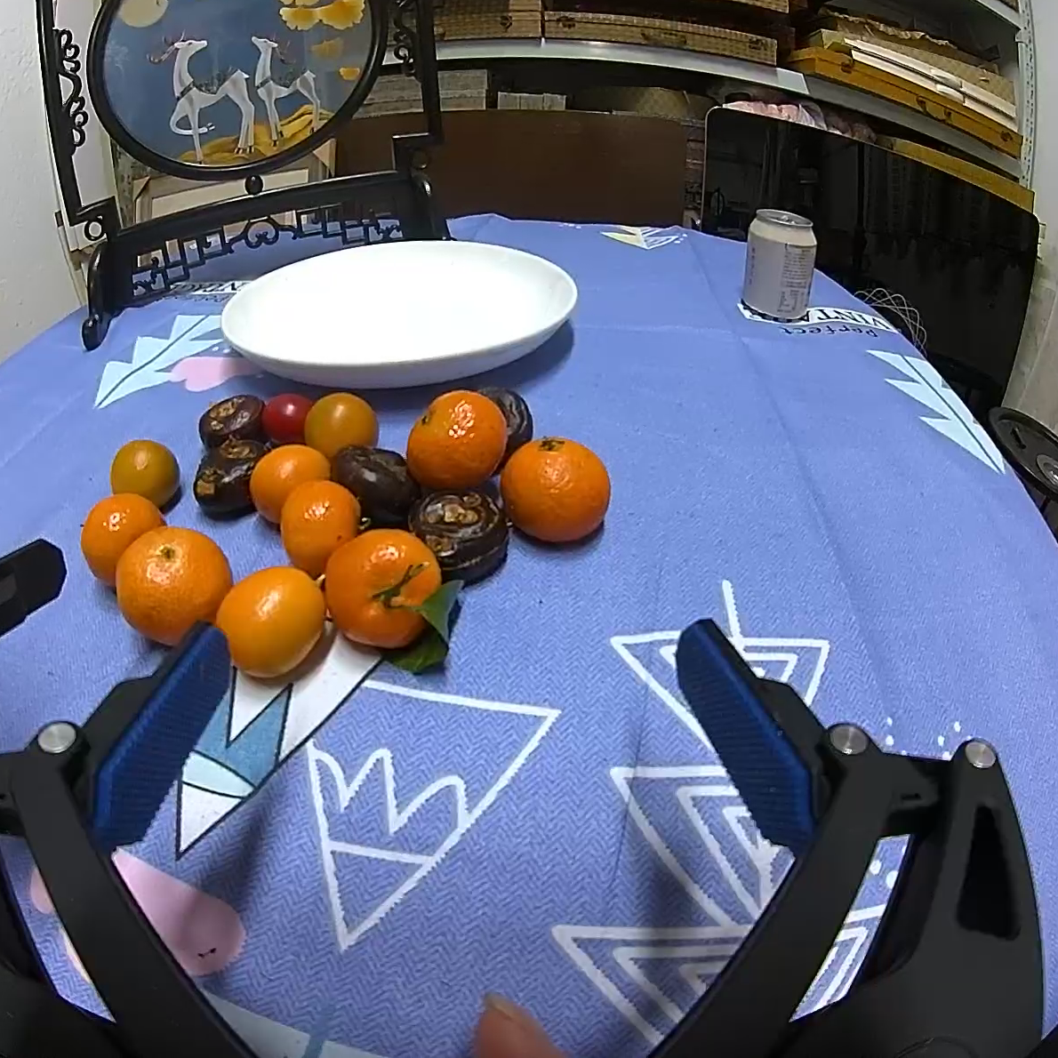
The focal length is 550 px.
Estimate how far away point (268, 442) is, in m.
0.284
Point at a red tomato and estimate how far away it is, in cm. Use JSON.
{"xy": [284, 413], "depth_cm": 27.1}
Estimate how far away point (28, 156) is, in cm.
92.3
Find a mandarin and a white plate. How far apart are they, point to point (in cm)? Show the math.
Mandarin: at (458, 437), depth ≈ 21.9 cm
White plate: at (394, 313), depth ≈ 41.2 cm
Gap in the image plane ≈ 11.7 cm
Depth gap = 41.2 − 21.9 = 19.3 cm
Distance = √(gap in the image plane² + depth gap²) = √(11.7² + 19.3²) = 22.6 cm
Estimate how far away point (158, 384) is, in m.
0.360
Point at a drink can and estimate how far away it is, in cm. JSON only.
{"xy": [779, 236], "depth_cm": 36.6}
